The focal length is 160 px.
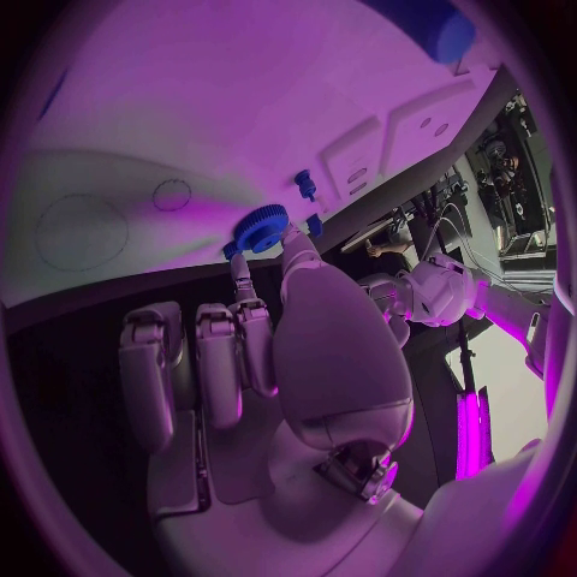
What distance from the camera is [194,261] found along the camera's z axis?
0.159 metres

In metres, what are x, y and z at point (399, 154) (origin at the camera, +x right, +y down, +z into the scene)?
(0.131, -0.122, 0.132)

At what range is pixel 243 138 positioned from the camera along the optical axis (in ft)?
0.222

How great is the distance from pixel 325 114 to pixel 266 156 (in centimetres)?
4.2

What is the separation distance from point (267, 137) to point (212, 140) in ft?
0.104

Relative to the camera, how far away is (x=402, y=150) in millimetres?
126

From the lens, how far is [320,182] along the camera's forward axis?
0.147 meters

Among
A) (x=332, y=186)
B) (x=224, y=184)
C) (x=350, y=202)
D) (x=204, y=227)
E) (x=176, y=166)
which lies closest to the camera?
(x=176, y=166)

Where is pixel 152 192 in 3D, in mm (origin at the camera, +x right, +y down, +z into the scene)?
(-70, -41, 64)

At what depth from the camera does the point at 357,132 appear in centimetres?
9.2

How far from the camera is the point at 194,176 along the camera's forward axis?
74 millimetres

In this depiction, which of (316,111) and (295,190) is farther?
(295,190)

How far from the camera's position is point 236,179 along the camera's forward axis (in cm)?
9.5

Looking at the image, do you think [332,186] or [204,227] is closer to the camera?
[204,227]

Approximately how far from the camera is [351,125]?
0.286ft

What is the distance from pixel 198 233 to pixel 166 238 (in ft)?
0.094

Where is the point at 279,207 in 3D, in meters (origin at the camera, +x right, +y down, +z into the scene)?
(-0.004, -0.064, 0.152)

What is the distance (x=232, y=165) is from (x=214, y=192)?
0.072ft

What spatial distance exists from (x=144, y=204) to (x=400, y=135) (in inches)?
7.87

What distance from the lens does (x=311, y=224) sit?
22.2 centimetres

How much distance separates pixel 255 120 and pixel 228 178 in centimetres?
3.7

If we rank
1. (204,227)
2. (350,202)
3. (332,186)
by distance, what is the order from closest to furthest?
(204,227) < (332,186) < (350,202)
